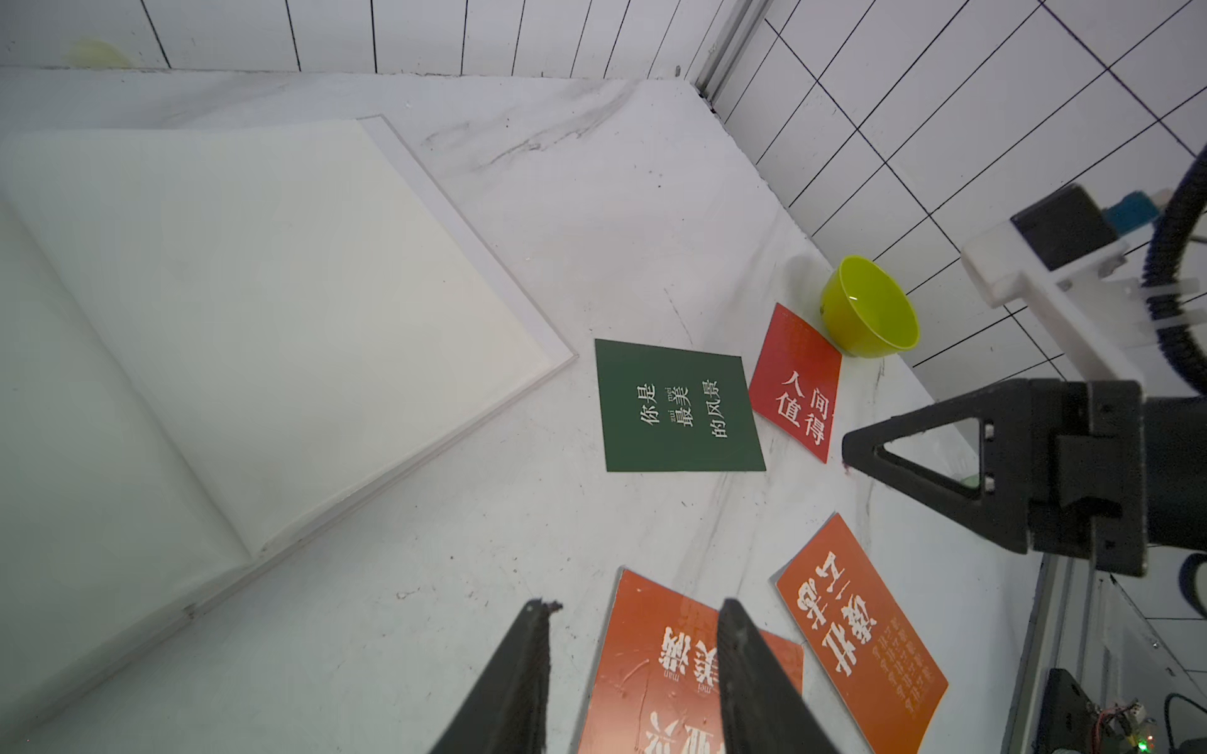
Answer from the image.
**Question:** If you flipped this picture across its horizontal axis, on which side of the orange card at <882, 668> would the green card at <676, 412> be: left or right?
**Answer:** left

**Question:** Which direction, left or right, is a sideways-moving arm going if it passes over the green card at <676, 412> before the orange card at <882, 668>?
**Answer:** right

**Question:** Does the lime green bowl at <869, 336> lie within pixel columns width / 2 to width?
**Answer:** yes

